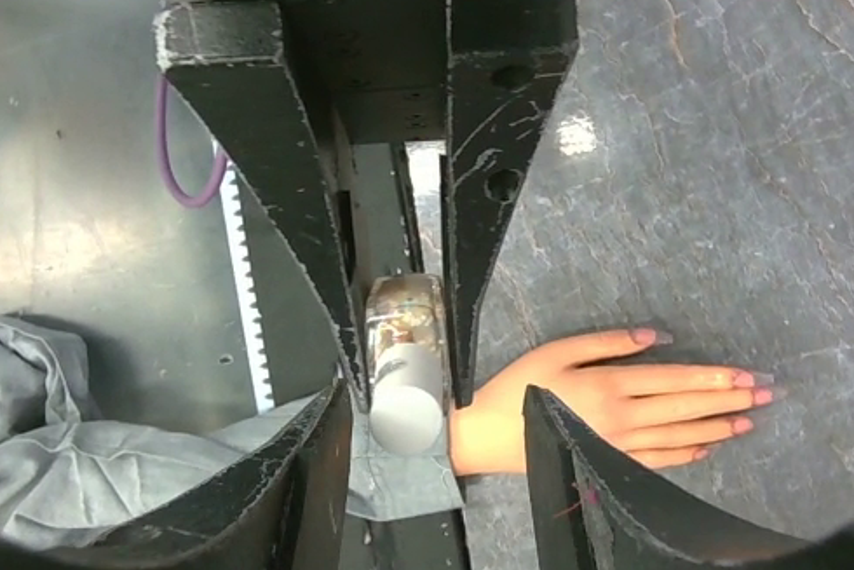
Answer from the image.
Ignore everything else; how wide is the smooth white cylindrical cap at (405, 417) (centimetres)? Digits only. 1.4
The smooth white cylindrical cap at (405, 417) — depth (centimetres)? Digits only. 14.1
